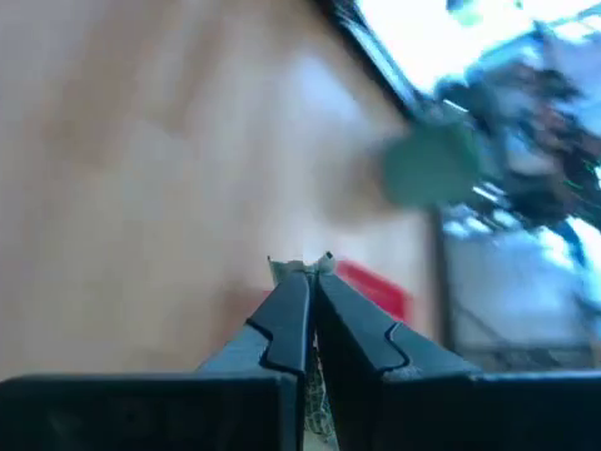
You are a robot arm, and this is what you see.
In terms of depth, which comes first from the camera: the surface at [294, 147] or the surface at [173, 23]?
the surface at [173, 23]
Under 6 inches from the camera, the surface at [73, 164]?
no
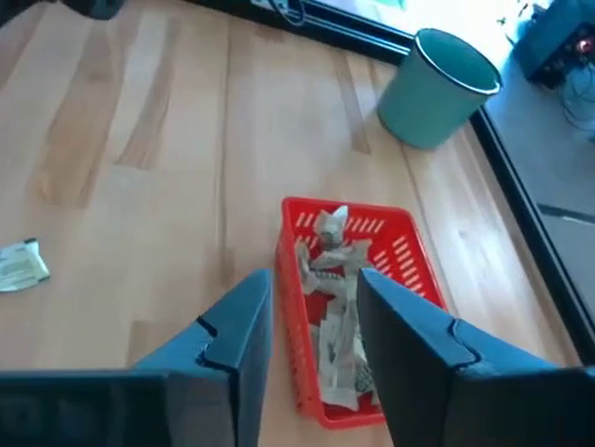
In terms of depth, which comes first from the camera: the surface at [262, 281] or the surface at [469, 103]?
the surface at [262, 281]
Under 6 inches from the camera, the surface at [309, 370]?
no
